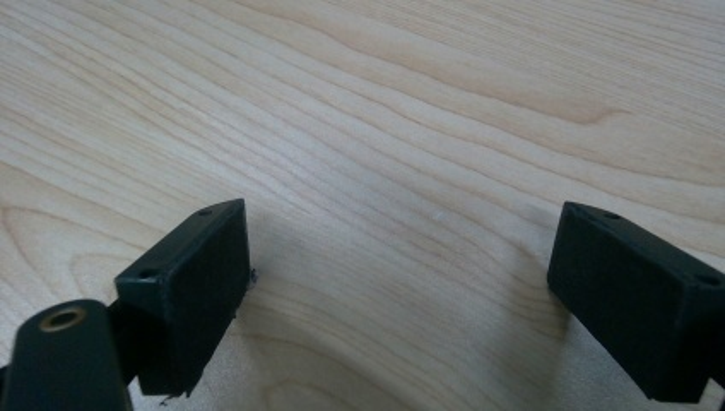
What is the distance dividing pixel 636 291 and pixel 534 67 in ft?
0.326

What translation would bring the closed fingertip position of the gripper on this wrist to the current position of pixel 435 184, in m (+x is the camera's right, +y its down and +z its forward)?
(0.014, -0.013, 0.002)

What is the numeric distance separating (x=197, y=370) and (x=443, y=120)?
0.331 ft

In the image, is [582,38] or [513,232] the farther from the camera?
[582,38]

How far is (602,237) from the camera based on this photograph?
72mm

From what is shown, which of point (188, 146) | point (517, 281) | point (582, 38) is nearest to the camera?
point (517, 281)

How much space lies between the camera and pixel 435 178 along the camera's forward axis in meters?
0.116

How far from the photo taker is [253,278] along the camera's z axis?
101mm

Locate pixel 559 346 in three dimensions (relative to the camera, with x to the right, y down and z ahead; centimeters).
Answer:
(5.0, 3.5, 9.3)

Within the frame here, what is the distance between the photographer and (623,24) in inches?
5.80

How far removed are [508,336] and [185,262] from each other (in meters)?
0.078

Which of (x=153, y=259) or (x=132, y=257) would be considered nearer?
(x=153, y=259)

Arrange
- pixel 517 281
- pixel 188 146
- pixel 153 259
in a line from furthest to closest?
pixel 188 146
pixel 517 281
pixel 153 259

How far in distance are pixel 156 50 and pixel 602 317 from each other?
0.167 m

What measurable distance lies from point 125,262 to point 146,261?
5.2cm

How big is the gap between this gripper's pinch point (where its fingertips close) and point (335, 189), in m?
0.020

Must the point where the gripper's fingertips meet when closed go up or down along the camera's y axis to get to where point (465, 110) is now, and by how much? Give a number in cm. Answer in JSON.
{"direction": "up", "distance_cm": 3.9}

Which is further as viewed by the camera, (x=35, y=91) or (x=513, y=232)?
(x=35, y=91)

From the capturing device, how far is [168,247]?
0.066m

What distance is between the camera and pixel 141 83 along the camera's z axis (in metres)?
0.136

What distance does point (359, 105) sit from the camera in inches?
5.09

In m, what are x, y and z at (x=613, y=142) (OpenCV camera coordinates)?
(0.082, -0.020, 0.121)

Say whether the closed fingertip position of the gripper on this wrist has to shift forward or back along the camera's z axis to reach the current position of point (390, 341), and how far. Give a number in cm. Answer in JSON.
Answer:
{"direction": "back", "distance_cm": 1.9}

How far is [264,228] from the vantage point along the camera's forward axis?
10.8 cm

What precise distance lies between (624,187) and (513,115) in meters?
0.041

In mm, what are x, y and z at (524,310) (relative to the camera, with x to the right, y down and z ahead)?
(42, 28, 97)

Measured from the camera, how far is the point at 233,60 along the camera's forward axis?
140 millimetres
